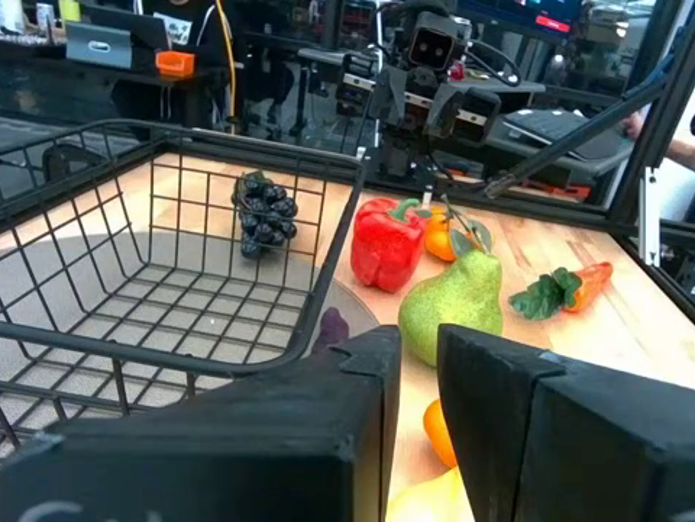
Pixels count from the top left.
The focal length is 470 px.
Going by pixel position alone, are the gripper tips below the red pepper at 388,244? Yes.
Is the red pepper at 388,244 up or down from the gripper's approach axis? Shift down.
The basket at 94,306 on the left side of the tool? Yes.
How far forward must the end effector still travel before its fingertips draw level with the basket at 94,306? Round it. 23 cm or so.
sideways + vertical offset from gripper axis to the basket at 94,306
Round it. It's 23 cm to the left and 10 cm down in the gripper's frame.
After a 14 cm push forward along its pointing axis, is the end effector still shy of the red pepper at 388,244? Yes.
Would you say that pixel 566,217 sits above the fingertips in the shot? Yes.
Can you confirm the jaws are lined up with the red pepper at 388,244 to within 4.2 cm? No.
